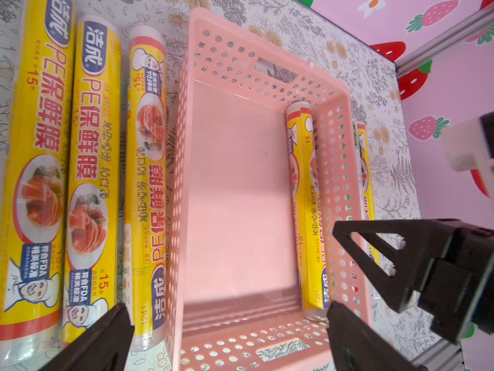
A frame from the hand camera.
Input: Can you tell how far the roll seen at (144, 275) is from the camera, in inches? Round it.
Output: Looks like 7 in.
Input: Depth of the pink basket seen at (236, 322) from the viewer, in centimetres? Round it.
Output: 26 cm or so.
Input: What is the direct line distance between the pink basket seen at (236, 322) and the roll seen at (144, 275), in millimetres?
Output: My estimate is 138 mm.
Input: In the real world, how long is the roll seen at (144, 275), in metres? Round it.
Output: close to 0.30 m
